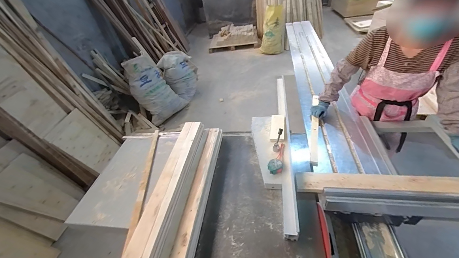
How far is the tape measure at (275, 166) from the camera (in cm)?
91.2
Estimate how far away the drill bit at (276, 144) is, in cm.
100.0
